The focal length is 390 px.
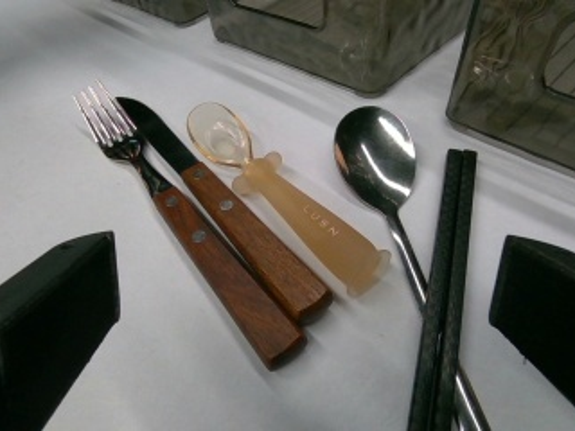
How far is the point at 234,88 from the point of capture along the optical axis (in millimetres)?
244

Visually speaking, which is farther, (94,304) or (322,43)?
(322,43)

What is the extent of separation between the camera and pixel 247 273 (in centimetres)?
14.3

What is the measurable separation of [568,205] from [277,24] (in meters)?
0.177

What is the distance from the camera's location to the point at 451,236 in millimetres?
154

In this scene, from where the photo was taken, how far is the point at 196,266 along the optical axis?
15.3cm

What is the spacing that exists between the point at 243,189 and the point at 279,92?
0.086 m

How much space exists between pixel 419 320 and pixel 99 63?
29.0cm

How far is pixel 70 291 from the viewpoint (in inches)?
2.60

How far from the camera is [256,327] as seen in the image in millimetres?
130

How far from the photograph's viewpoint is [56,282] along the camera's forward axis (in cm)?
6.2

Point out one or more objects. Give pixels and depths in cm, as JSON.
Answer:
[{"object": "metal spoon", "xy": [385, 180], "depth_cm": 17.3}, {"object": "black chopsticks", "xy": [442, 297], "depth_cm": 13.8}]

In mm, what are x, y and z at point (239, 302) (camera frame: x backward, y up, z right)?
(-136, -31, -17)

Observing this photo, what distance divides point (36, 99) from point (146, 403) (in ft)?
0.804

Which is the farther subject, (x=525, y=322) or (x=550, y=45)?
(x=550, y=45)

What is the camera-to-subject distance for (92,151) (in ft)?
0.723

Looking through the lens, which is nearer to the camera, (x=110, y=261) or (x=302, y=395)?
(x=110, y=261)

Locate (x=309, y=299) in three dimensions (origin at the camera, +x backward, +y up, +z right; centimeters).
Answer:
(-13.3, -2.8, 0.7)
